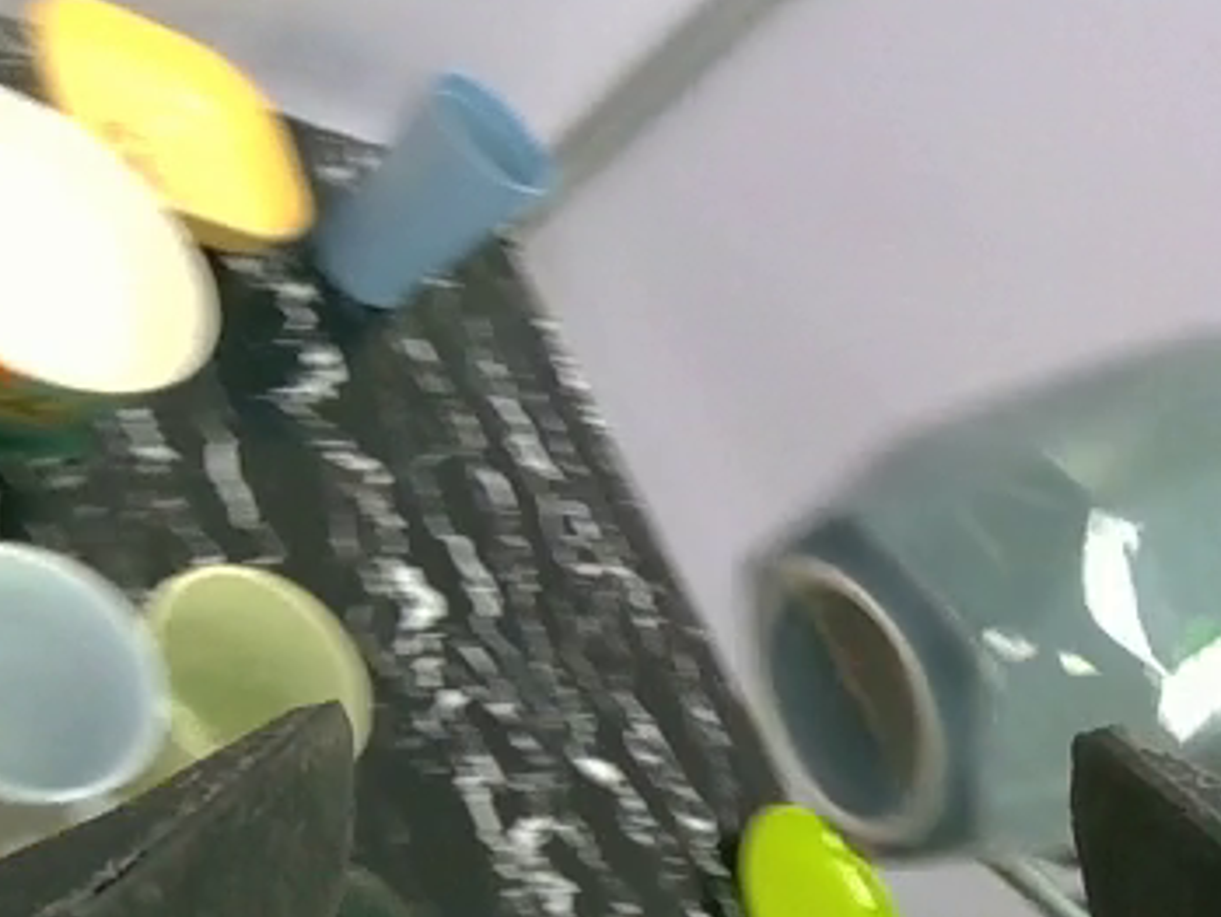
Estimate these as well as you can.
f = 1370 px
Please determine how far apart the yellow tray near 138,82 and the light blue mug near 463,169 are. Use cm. It's about 17.7 centimeters.
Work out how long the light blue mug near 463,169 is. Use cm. That's around 14.8 centimeters.
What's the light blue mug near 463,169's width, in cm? Something like 7.0 centimeters.
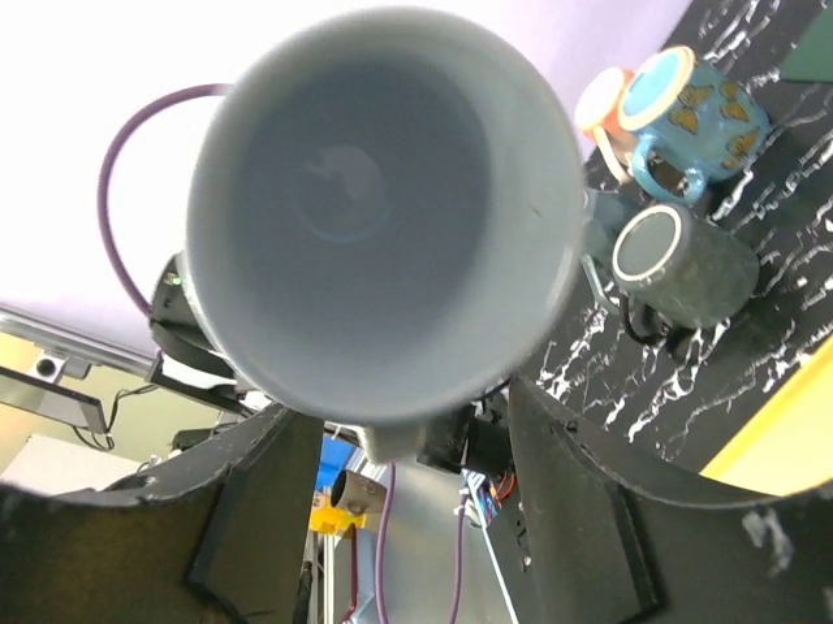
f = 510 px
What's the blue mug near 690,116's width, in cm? Something like 13.4 centimeters.
